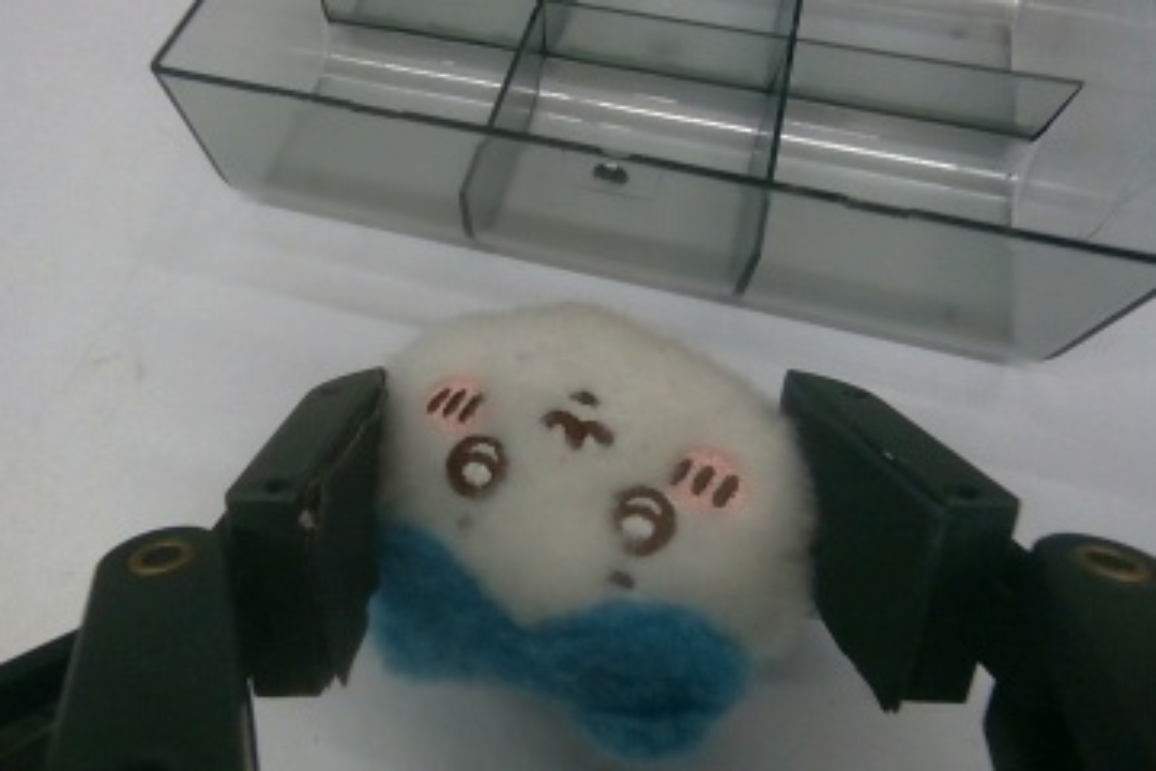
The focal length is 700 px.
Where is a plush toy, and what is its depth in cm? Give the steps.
Location: (595, 502)
Endpoints: (382, 518), (808, 543)
Span in pixels = √((808 − 382)² + (543 − 518)²) = 427 px
Real span ≈ 4.8 cm
Distance from the camera = focal length × real span ÷ span in pixels = 700 × 4.8 ÷ 427 = 7.9 cm
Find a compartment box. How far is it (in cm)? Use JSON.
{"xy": [884, 168], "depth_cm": 16.6}
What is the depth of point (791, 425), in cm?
8.5
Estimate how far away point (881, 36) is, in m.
0.189
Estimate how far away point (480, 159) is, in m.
0.130
